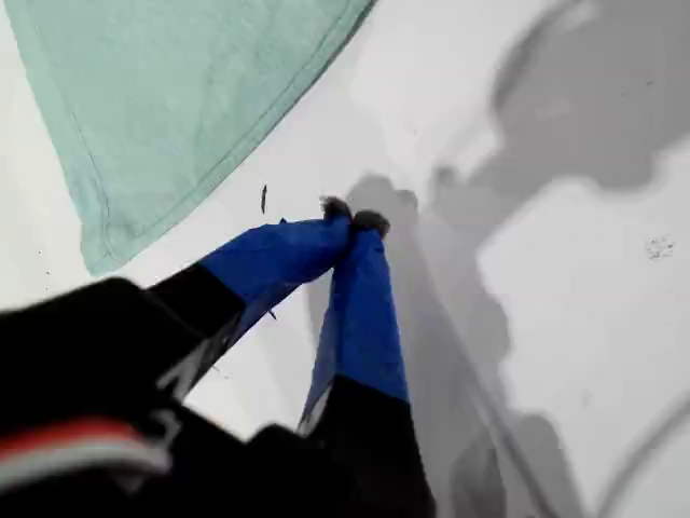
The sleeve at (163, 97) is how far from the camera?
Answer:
It's 9.9 in away.
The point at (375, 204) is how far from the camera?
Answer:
It's 7.8 in away.
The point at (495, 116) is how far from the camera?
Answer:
It's 6.8 in away.
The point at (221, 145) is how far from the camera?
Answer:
It's 9.3 in away.
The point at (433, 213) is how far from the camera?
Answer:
It's 7.4 in away.
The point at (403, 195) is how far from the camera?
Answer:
It's 7.6 in away.
